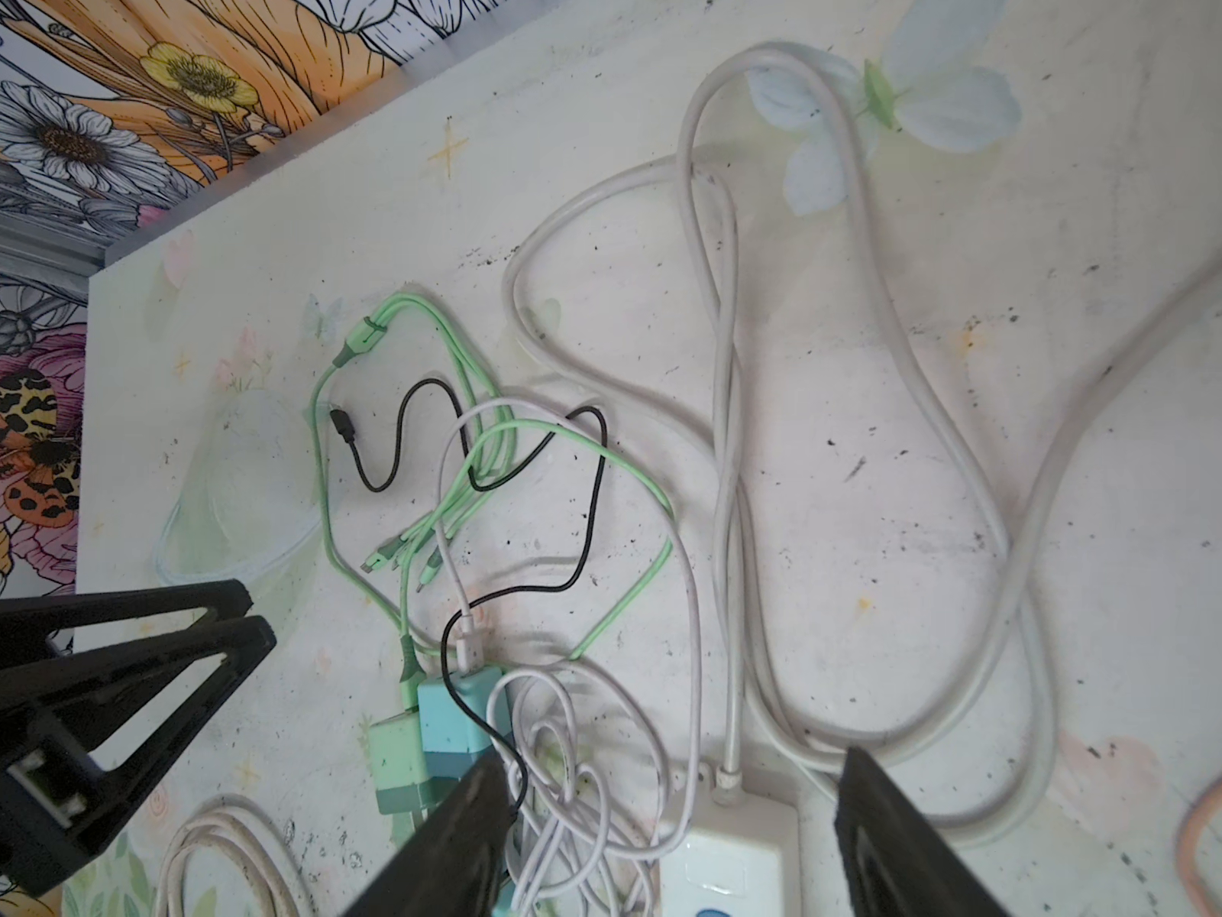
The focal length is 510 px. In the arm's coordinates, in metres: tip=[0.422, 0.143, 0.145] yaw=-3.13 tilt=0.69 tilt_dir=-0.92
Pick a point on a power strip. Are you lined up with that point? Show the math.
Power strip: at (727, 866)
Where the gripper would land if lowered straight down: (809, 636)
Gap right in the picture ≈ -0.026 m
Gap up in the picture ≈ -0.075 m
Picture right, in the arm's axes = (cos(yaw), sin(yaw)) = (cos(-3.13), sin(-3.13)) = (-1.000, -0.012)
Picture up, in the arm's axes = (-sin(yaw), cos(yaw)) = (0.012, -1.000)
Move = gap right × picture right + gap up × picture up = -0.026 × (-1.000, -0.012) + (-0.075) × (0.012, -1.000) = (0.025, 0.075) m
New position = tip + move = (0.422, 0.143) + (0.025, 0.075) = (0.447, 0.218) m
Distance to move = √(0.025² + 0.075²) = 0.079 m
Lined up (within 0.02 m)? 0.079 ≥ 0.02, so no
